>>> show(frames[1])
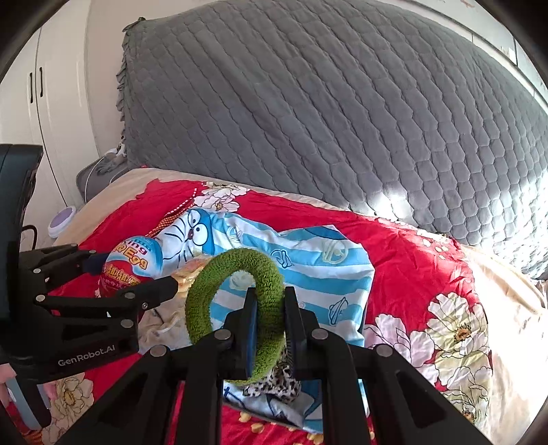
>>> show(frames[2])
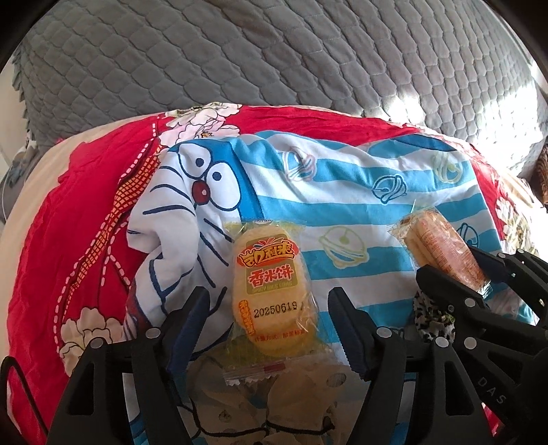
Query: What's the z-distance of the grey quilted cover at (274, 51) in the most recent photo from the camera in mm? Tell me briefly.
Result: Its depth is about 245 millimetres.
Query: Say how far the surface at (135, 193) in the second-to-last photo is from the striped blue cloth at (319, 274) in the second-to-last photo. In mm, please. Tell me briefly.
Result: About 493 millimetres apart.
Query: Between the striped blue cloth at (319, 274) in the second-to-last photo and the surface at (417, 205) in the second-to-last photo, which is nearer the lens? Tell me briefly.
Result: The striped blue cloth at (319, 274) in the second-to-last photo is closer to the camera.
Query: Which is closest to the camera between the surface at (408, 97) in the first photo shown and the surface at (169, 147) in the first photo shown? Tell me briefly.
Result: The surface at (408, 97) in the first photo shown is nearer.
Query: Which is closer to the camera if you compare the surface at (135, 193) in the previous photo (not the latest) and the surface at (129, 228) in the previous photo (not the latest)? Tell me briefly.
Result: The surface at (129, 228) in the previous photo (not the latest) is closest.
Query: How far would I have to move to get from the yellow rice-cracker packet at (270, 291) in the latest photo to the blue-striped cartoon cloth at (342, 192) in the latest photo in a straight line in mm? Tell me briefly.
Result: Straight line: 107 millimetres.
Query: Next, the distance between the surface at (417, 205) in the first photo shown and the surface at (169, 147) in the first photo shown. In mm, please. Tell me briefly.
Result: Approximately 697 millimetres.
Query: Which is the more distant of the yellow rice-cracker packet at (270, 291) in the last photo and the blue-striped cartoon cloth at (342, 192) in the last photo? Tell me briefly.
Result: Probably the blue-striped cartoon cloth.
